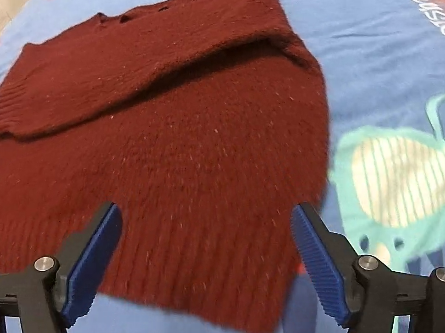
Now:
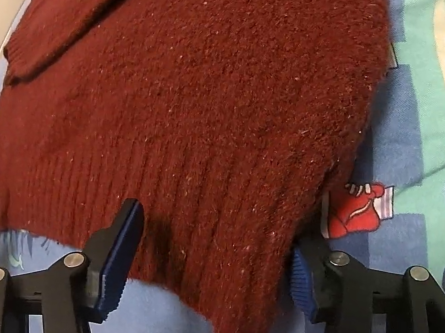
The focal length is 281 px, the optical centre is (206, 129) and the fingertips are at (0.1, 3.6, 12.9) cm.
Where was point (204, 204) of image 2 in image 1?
[219, 259]
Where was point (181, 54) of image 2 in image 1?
[199, 164]
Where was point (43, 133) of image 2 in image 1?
[51, 195]
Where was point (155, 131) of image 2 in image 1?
[178, 213]
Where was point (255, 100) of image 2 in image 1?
[252, 201]
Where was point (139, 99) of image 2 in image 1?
[163, 189]
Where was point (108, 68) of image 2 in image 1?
[130, 159]
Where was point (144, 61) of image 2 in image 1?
[166, 161]
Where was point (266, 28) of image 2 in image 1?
[259, 158]
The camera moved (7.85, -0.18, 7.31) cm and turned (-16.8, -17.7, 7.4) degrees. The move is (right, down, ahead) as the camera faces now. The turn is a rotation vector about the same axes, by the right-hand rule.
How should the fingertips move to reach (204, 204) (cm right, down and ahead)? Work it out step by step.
Same point in image 1: (219, 259)
Lens distortion: noticeable, but triangulation still works here
Without the rotation = (219, 259) rotated by (16.8, 17.7, -7.4) degrees = (317, 166)
Disparity in x = 317 − 204 = 113 px
Pixels from centre = 317 − 206 = 111 px
Depth = (focal length × move right − pixels from centre × move ahead) ÷ disparity = (281 × 7.85 − 111 × 7.31) ÷ 113 = (2205.85 − 811.41) ÷ 113 = 1394.44 ÷ 113 = 12.3 cm
Right of the camera = (x − centre x) × depth ÷ focal length = (204 − 206) × 12.3 ÷ 281 = -0.1 cm
Down from the camera = (y − centre y) × depth ÷ focal length = (204 − 129) × 12.3 ÷ 281 = 3.3 cm
Offset = (right, down, depth) − fingertips = (-0.1, 3.3, 12.3) − (0.1, 3.6, 12.9) = (-0.2, -0.3, -0.6) cm
Between the fingers? yes
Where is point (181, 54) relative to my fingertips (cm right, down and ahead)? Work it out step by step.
Same point in image 1: (199, 164)
Lens distortion: small
Without the rotation = (199, 164) rotated by (16.8, 17.7, -7.4) degrees = (288, 75)
Disparity in x = 288 − 181 = 107 px
Pixels from centre = 288 − 206 = 82 px
Depth = (focal length × move right − pixels from centre × move ahead) ÷ disparity = (281 × 7.85 − 82 × 7.31) ÷ 107 = (2205.85 − 599.42) ÷ 107 = 1606.43 ÷ 107 = 15.0 cm
Right of the camera = (x − centre x) × depth ÷ focal length = (181 − 206) × 15.0 ÷ 281 = -1.3 cm
Down from the camera = (y − centre y) × depth ÷ focal length = (54 − 129) × 15.0 ÷ 281 = -4.0 cm
Offset = (right, down, depth) − fingertips = (-1.3, -4.0, 15.0) − (0.1, 3.6, 12.9) = (-1.4, -7.6, 2.1) cm
Between the fingers? no
